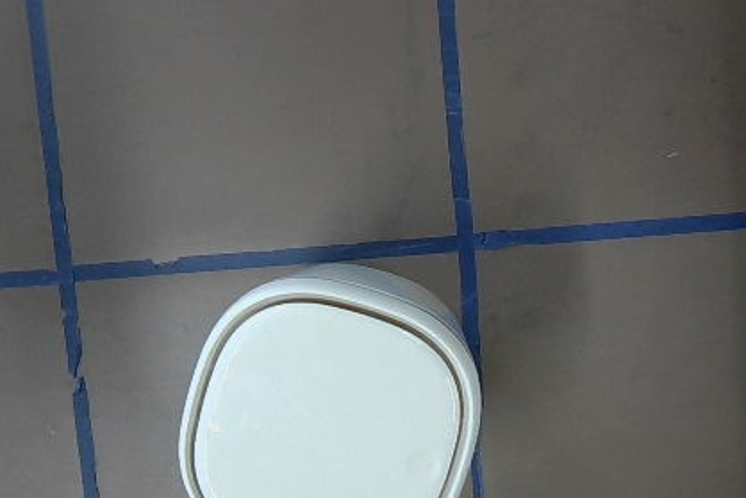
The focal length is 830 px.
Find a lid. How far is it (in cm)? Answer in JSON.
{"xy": [329, 415], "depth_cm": 36.7}
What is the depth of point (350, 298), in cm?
36.1
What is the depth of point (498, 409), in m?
0.506
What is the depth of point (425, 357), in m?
0.364
